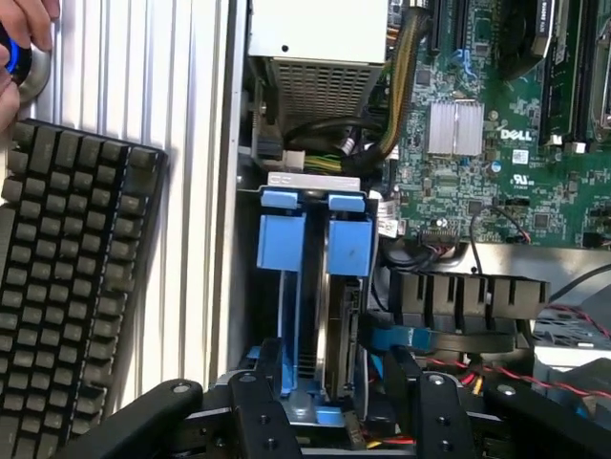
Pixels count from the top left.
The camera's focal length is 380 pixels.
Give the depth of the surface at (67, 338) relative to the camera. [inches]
12.4
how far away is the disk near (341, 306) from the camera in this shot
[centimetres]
19.1
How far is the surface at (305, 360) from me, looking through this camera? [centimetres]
22.6
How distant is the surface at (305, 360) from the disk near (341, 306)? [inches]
2.2
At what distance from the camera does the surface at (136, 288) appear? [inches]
13.1
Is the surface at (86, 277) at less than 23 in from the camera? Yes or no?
yes
